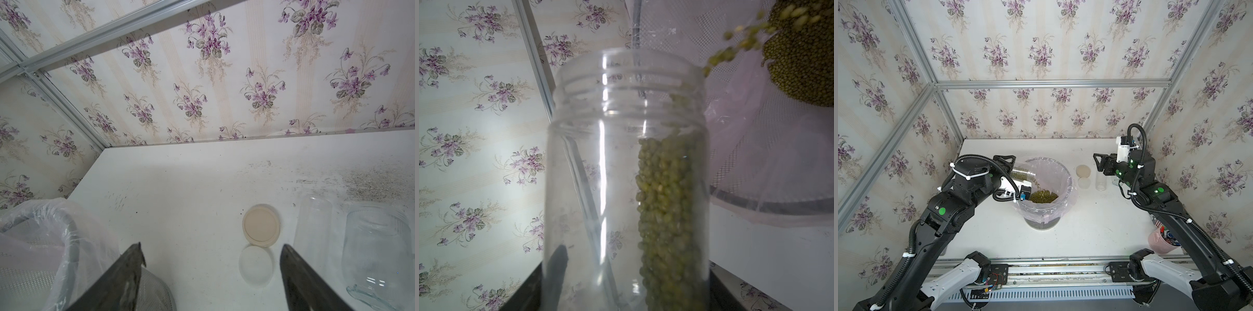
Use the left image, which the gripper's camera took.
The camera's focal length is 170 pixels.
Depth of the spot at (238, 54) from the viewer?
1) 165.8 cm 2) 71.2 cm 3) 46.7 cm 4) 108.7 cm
3
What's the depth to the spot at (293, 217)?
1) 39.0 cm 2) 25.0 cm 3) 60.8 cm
1
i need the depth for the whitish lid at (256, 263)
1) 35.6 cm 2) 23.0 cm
1
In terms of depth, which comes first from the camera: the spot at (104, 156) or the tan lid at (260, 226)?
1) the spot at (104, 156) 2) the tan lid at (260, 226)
2
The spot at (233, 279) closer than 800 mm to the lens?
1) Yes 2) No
1
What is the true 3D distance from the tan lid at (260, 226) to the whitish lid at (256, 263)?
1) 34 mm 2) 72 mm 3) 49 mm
2
